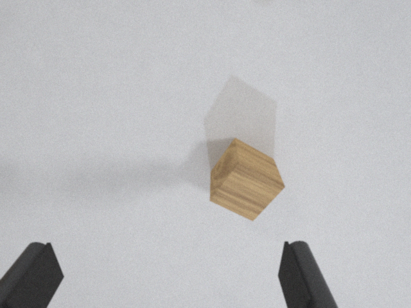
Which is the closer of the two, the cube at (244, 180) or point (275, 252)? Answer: cube at (244, 180)
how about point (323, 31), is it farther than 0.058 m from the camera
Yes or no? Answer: Yes
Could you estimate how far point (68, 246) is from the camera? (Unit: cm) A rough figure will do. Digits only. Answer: 24
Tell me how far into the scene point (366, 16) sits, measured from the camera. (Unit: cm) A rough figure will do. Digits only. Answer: 14
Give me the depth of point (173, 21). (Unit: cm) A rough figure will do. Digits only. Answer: 14
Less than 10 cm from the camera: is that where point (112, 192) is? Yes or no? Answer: No
